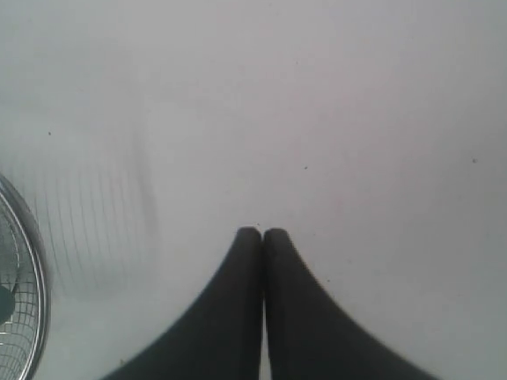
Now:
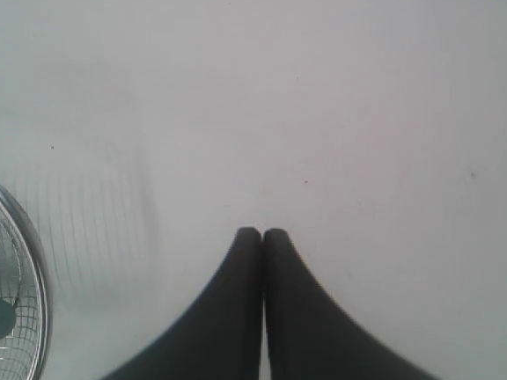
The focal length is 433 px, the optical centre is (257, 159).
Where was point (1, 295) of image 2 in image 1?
[0, 281]
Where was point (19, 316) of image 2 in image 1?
[18, 302]
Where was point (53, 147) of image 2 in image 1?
[50, 133]
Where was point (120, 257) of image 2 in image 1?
[118, 245]
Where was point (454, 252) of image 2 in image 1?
[455, 243]
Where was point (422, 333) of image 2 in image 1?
[421, 324]
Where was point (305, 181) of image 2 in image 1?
[306, 171]
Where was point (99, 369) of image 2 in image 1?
[97, 355]
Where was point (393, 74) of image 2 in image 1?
[398, 62]
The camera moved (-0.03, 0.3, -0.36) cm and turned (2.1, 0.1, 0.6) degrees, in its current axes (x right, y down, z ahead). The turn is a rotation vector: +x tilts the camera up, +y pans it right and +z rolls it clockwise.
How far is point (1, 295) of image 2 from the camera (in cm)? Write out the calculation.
Same point in image 1: (0, 281)
Lens distortion: small
With the camera's turn undone = (0, 281) rotated by (-2.1, -0.1, -0.6) degrees = (-3, 301)
Parallax in y = 301 − 295 = 6 px, too small to triangulate
Estimated depth ≈ 28.5 cm
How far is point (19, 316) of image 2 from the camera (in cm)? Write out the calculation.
Same point in image 1: (18, 302)
Lens distortion: small
With the camera's turn undone = (18, 302) rotated by (-2.1, -0.1, -0.6) degrees = (16, 323)
Parallax in y = 323 − 316 = 7 px, too small to triangulate
Estimated depth ≈ 28.2 cm
